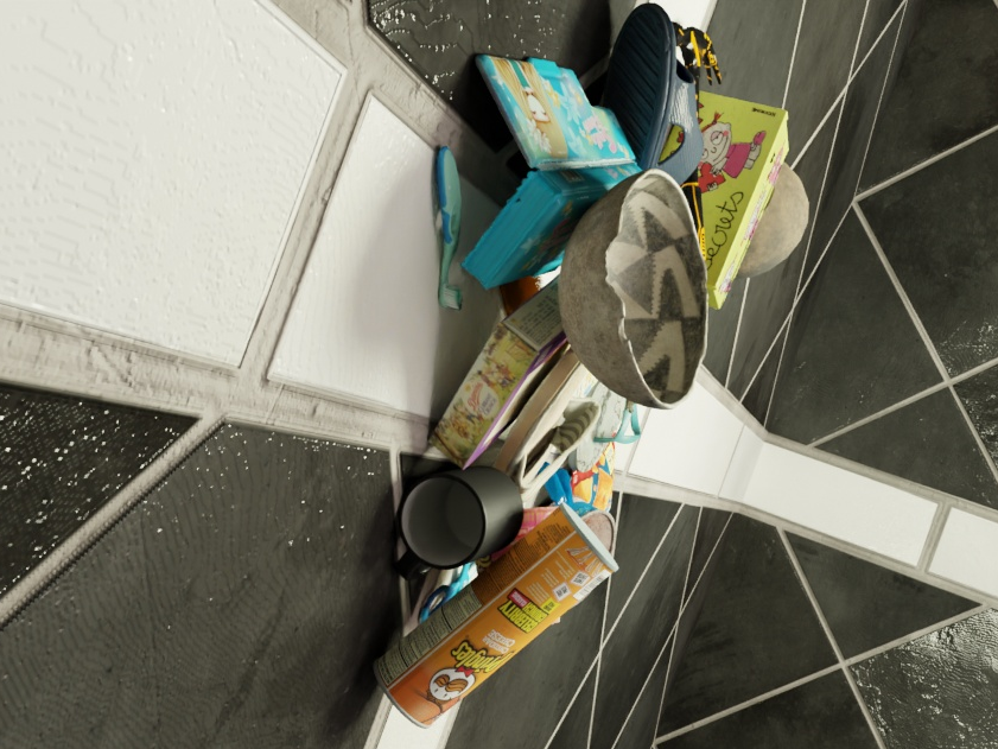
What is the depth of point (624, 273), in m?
0.785
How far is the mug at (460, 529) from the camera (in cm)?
91.9
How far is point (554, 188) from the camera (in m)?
0.809
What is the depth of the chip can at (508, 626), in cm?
93.9
